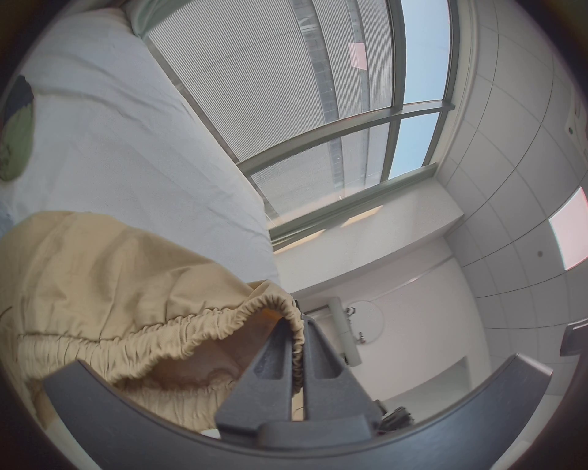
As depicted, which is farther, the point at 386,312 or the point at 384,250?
the point at 386,312

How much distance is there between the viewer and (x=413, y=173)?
1.92 metres

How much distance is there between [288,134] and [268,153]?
0.808 ft

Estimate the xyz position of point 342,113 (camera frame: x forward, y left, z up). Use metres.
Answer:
(1.189, -0.440, 1.100)

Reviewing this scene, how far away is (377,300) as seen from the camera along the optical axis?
224.3 centimetres

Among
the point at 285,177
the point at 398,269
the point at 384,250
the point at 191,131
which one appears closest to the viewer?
the point at 191,131

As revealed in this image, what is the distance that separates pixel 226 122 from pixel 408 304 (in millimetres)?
3223

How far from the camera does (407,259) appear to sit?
231.7cm

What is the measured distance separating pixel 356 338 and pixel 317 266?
136.5 cm

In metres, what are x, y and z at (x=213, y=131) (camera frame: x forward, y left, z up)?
(1.012, 0.618, 0.800)

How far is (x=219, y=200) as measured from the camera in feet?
2.43

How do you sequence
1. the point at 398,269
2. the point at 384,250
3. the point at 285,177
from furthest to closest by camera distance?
1. the point at 398,269
2. the point at 384,250
3. the point at 285,177

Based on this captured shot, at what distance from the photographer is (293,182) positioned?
5.425 ft

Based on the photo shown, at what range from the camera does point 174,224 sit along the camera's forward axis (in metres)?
0.41

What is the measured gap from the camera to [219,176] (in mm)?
826

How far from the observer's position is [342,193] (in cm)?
206.3

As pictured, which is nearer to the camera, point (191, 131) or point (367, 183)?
point (191, 131)

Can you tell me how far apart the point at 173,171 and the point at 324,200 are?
184.8cm

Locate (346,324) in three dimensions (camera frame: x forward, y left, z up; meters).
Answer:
(1.942, -0.725, -1.225)

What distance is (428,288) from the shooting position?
203.8cm

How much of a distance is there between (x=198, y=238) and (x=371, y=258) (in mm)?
1938

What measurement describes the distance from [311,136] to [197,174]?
3.422 ft

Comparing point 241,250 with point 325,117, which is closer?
point 241,250
